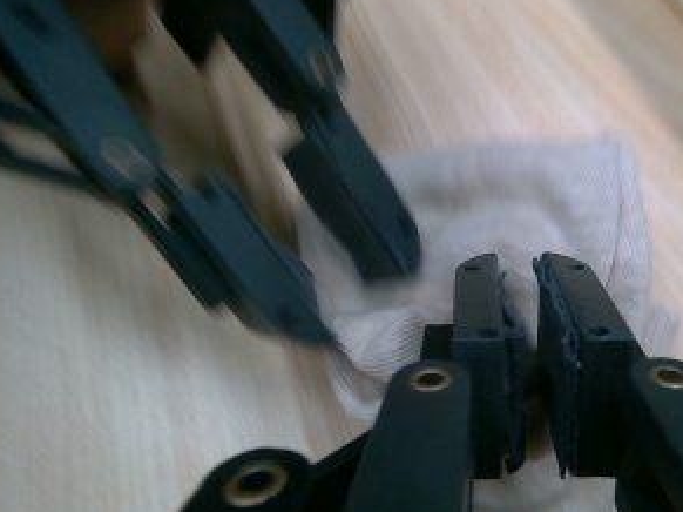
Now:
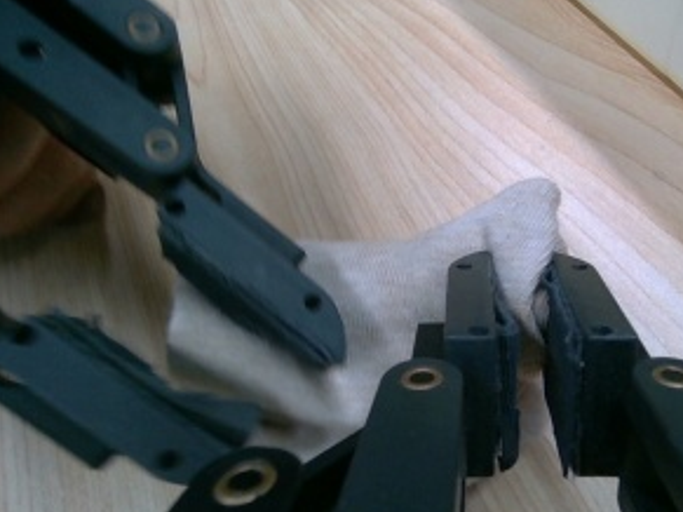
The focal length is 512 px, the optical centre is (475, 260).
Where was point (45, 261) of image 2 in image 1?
hidden
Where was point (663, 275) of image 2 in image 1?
out of view
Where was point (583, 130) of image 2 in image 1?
out of view
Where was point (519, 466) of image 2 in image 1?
hidden
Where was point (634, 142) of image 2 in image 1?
out of view
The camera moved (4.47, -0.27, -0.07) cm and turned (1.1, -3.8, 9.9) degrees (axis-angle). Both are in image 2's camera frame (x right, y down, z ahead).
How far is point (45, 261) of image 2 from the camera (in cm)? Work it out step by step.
Match in image 1: hidden, so can't triangulate
Estimated depth ≈ 15.7 cm
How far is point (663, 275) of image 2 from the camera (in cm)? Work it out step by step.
Match in image 1: out of view, so can't triangulate
Estimated depth ≈ 14.0 cm
